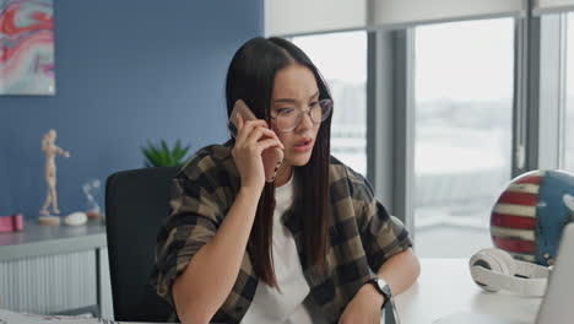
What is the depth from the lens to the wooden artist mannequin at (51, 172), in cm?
298.4
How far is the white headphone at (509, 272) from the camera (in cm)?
151.0
